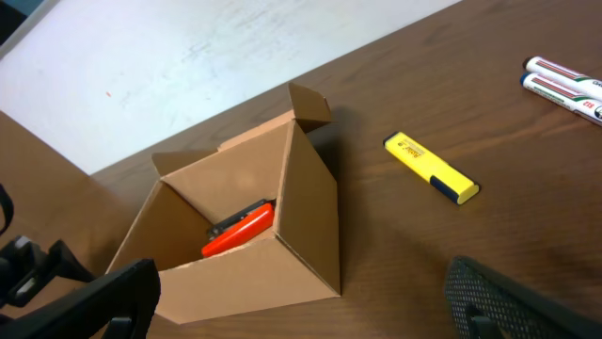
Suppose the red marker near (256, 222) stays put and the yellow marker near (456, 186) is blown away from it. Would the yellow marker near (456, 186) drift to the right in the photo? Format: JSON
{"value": "yes"}
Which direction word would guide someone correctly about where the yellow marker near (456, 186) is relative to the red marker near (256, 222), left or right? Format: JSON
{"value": "right"}
